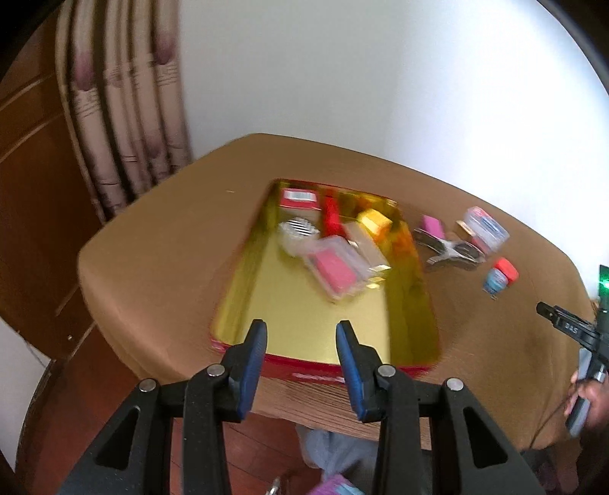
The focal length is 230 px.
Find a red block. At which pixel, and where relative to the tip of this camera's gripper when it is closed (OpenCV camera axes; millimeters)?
(330, 217), offset (36, -88, 160)

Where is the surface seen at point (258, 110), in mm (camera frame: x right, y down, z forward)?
(-132, -453, 601)

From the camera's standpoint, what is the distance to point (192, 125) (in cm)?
72.2

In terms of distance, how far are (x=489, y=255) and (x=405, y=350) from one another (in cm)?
27.9

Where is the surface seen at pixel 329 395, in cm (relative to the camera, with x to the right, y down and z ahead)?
(2.4, 11.9, 18.2)

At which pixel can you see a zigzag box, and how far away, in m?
[299, 229], 0.262 m

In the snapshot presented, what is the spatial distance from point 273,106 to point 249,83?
11.1 centimetres

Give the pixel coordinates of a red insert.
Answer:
[335, 269]

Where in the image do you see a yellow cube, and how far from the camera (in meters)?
(375, 223), 0.294 meters

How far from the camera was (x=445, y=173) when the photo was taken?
1.633 ft

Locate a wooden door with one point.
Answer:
(34,171)

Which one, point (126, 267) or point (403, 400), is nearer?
point (403, 400)

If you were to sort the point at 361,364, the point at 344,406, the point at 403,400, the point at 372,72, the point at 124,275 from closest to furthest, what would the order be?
1. the point at 403,400
2. the point at 361,364
3. the point at 344,406
4. the point at 124,275
5. the point at 372,72

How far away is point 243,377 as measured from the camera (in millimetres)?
74

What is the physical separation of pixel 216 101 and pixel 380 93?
0.523m

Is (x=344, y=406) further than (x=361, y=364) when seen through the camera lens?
Yes

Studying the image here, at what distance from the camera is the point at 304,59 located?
0.442m

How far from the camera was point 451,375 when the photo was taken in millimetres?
193

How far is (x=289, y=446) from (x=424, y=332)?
0.677 m

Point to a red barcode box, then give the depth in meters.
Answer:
(299, 198), 0.282 meters

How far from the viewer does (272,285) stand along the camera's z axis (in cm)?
25.6

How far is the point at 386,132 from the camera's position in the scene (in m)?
0.509

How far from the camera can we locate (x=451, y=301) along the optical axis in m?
0.256
